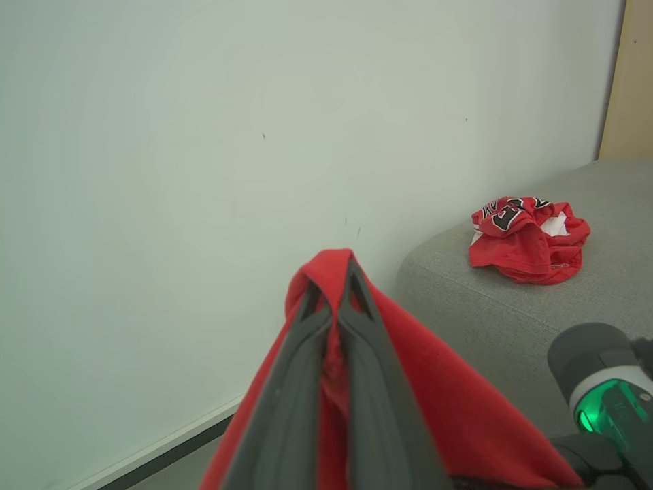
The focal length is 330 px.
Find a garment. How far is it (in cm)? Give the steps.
Pixel: (530, 232)
Edges: (525, 282), (533, 197)
Apparent size = √((533 − 525)² + (282 − 197)²) = 85 px
Physical size ≈ 13.8 cm
Distance = focal length × physical size ÷ apparent size = 330 × 13.8 ÷ 85 = 53.6 cm
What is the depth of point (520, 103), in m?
0.96
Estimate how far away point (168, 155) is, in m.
0.50
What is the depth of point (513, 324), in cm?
50.8
